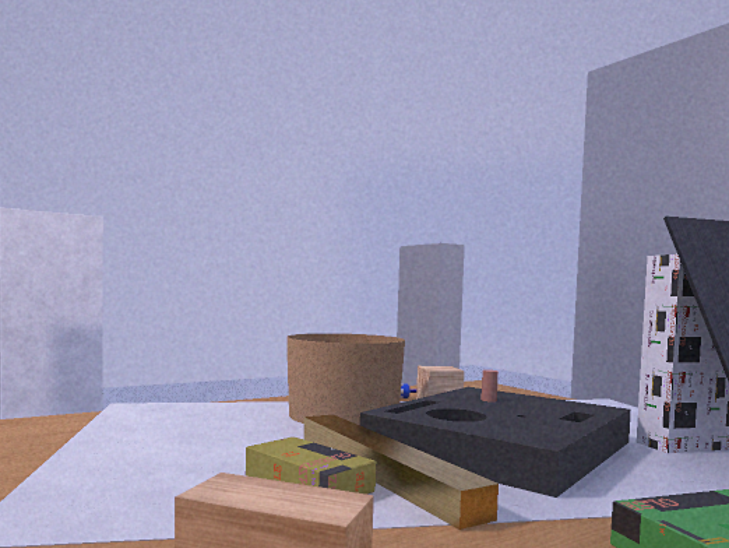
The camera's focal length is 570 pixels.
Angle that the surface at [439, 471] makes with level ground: 1°
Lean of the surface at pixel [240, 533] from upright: 0°
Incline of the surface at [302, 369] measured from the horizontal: 87°
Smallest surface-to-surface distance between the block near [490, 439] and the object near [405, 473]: 0.5 centimetres
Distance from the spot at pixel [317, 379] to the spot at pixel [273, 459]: 19.0 centimetres
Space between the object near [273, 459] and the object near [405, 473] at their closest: 1.1 centimetres
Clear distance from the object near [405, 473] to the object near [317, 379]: 4.2 centimetres
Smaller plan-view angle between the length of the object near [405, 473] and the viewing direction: 32°
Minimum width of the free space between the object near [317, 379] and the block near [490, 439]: 3.4 centimetres
